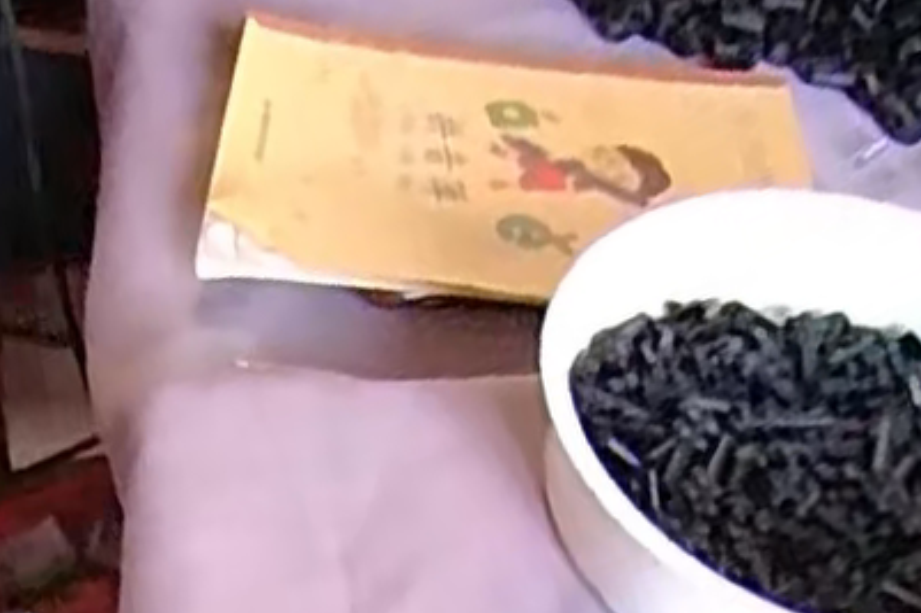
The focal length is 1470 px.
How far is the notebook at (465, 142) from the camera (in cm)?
51.3
